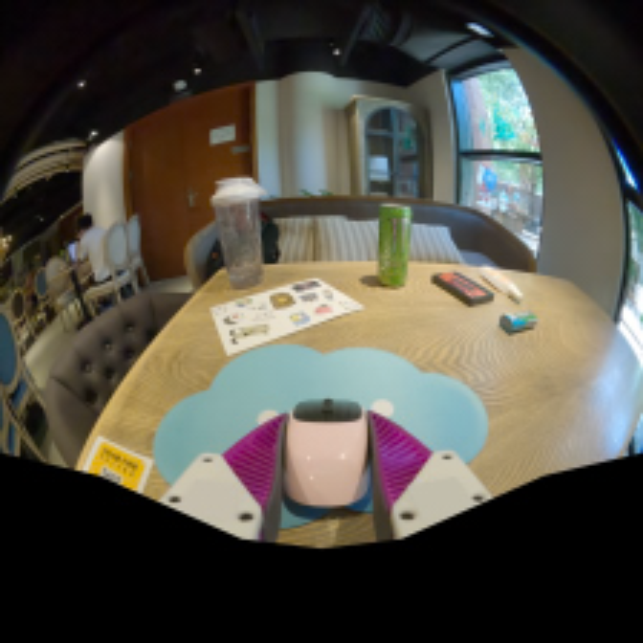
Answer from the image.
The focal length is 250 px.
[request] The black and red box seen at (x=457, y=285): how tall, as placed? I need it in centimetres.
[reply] about 1.6 cm
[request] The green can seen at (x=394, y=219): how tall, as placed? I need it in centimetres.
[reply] about 14.4 cm
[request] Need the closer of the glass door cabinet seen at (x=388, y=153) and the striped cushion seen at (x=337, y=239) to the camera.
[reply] the striped cushion
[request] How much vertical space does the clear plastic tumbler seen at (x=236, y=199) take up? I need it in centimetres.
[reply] about 20.5 cm
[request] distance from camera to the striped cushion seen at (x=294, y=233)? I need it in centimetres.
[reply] about 131.0 cm
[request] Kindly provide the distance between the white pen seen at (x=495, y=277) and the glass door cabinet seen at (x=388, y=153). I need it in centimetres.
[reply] about 227.7 cm
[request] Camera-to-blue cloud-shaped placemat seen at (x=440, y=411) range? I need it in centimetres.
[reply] about 20.6 cm
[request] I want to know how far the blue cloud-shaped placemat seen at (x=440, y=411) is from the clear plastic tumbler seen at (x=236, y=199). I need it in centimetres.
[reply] about 43.3 cm
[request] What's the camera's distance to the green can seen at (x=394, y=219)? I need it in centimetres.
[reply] about 38.9 cm
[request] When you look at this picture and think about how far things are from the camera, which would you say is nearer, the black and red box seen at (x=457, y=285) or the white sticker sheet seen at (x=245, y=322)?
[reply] the white sticker sheet
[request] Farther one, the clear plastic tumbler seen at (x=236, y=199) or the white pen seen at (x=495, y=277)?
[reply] the white pen
